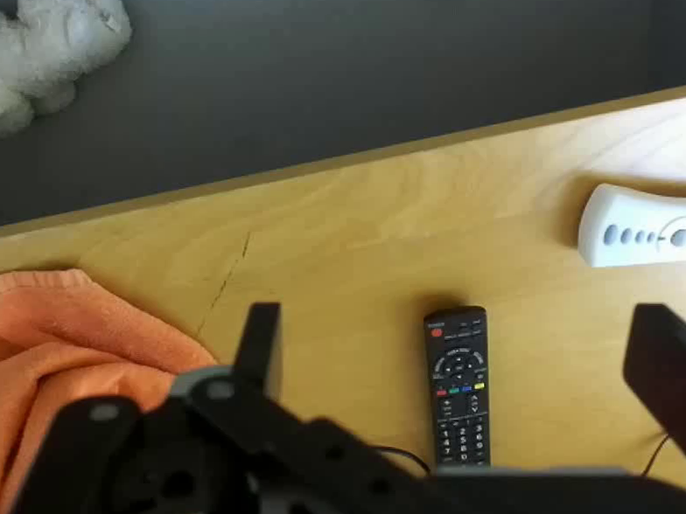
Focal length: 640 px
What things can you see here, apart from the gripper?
Black remote, white device with buttons, orange cloth, white fluffy object
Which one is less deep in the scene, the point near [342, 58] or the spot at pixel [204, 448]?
The spot at pixel [204, 448], by the look of it.
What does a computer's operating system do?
It manages the computer's hardware and lets other programs run on it.
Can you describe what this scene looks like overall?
A robot gripper is held over a light wooden surface with a black remote control, a white handheld device with grey buttons and an orange cloth on it. Beyond the wooden edge is a dark grey area, with something white and fluffy in the top left corner.
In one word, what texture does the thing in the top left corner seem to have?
Fluffy
